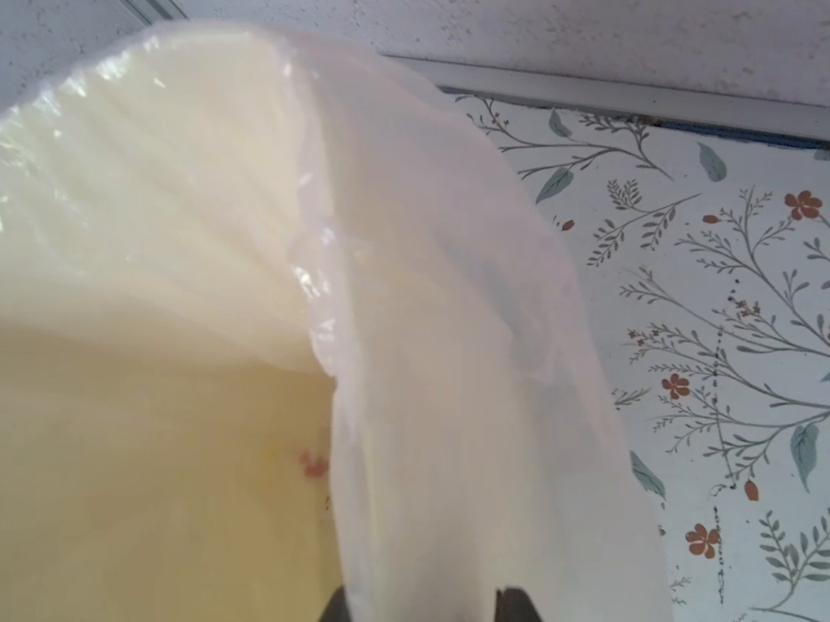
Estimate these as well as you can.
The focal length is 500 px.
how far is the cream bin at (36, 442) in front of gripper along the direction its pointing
4.0 in.
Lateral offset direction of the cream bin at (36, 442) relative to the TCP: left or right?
Left.
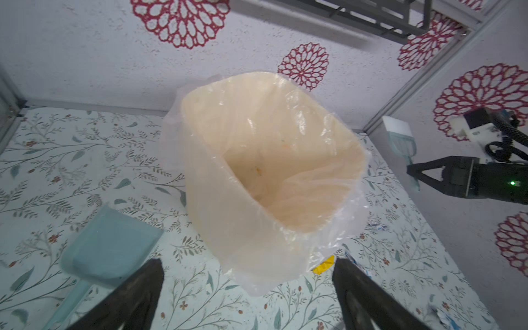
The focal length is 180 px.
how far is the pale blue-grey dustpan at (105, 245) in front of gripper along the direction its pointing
6.9 in.
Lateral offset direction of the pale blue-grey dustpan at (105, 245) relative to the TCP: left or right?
Left.
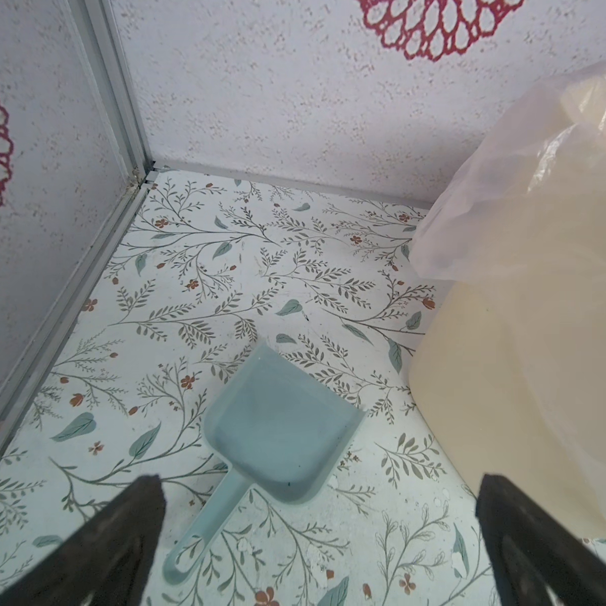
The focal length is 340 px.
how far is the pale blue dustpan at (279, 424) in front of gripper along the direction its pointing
6.8 in.
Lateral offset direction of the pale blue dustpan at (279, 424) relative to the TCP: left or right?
Left.
